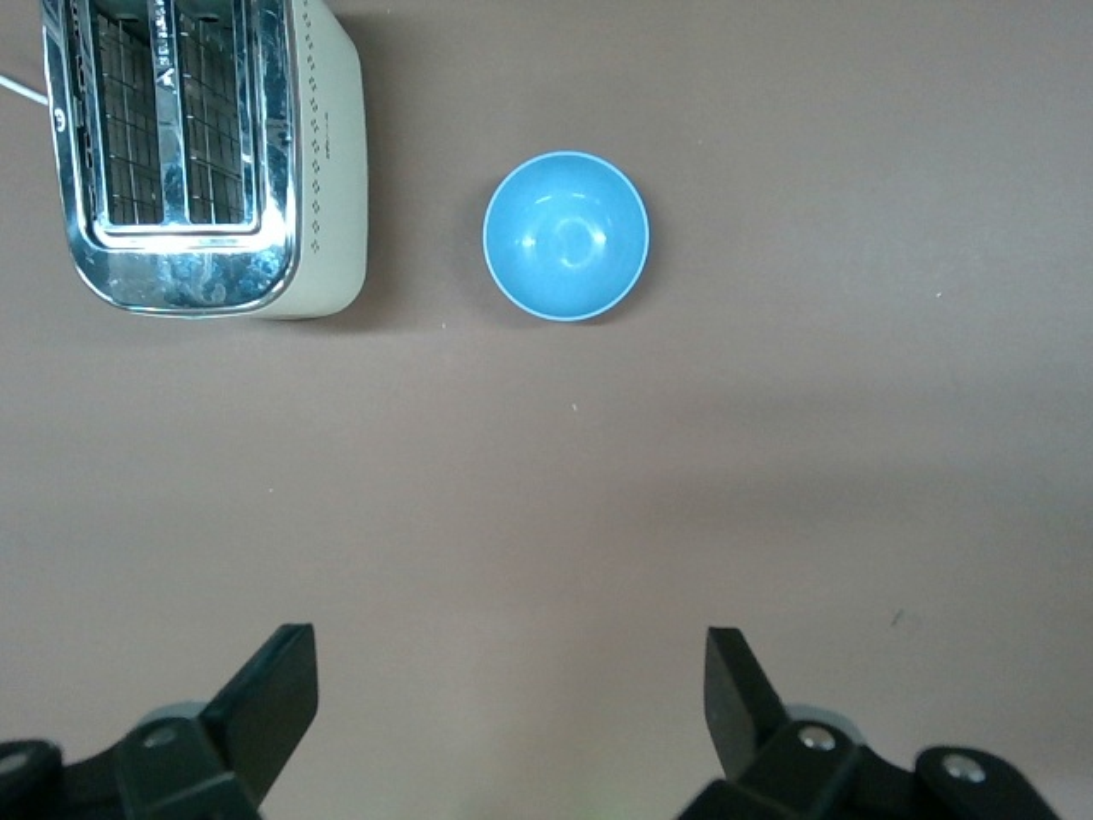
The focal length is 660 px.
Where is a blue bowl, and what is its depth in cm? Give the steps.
Position in the image: (567, 221)
Edges: (566, 152), (566, 320)
Size in pixels = 320 − 152 = 168 px
Actual size ≈ 13.6 cm
Distance from the camera = focal length × actual size / size in pixels = 660 × 13.6 / 168 = 53.4 cm
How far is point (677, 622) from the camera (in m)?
0.64
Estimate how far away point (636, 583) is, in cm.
63.2
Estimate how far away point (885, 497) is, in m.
0.62
